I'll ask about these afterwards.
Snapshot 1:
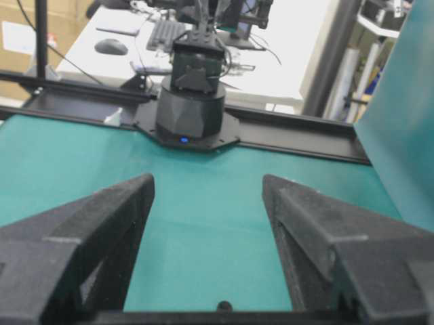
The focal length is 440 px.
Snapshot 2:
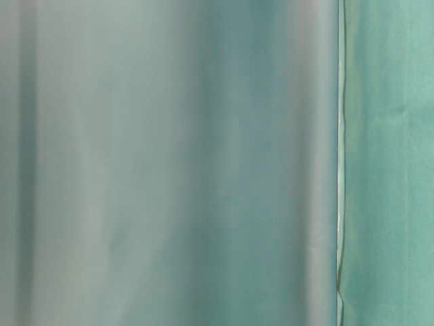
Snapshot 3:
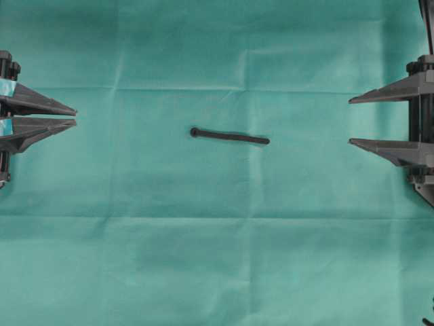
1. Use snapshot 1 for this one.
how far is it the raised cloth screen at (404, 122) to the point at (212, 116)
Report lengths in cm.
34.4
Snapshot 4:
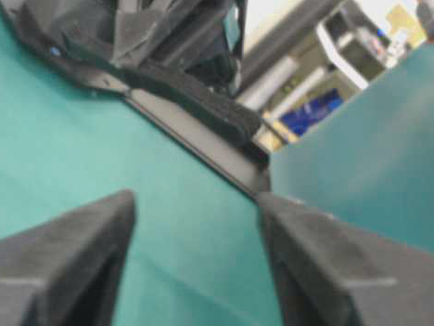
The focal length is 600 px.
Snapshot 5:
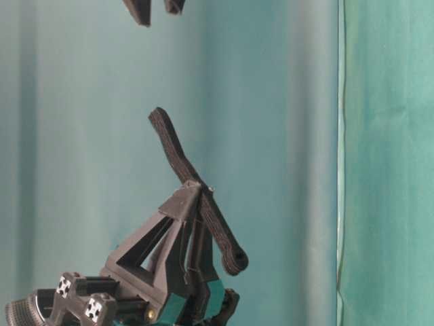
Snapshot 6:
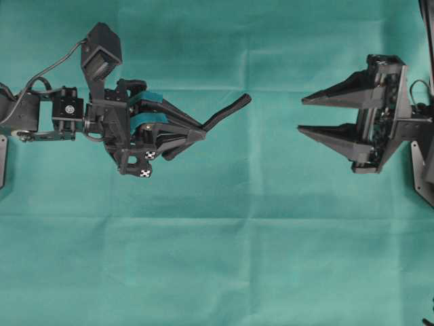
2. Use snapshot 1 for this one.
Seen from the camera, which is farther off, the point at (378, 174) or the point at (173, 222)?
point at (378, 174)
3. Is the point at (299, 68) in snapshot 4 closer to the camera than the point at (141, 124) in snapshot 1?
Nope.
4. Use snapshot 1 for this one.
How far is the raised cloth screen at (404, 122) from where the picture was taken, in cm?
79.4
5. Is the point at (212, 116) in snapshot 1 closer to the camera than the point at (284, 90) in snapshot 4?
Yep.
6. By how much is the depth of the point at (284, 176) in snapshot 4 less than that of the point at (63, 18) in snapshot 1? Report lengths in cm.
123.0
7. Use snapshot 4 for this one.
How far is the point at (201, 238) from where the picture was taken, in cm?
71.2
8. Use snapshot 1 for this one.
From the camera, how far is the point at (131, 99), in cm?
94.0
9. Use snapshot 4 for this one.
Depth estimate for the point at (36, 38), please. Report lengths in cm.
67.8
